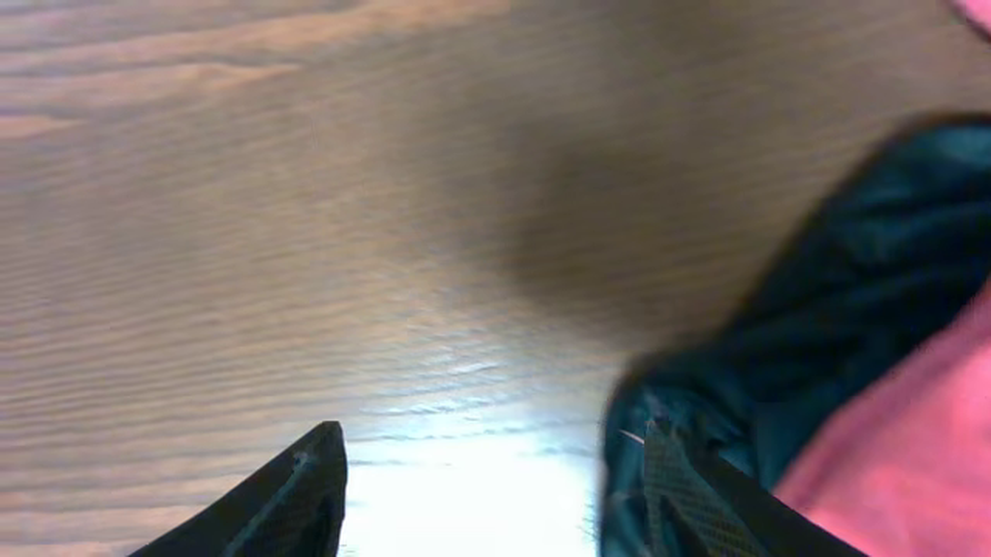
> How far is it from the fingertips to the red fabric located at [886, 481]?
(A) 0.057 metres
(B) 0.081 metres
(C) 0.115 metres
C
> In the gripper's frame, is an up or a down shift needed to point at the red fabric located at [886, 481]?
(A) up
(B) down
B
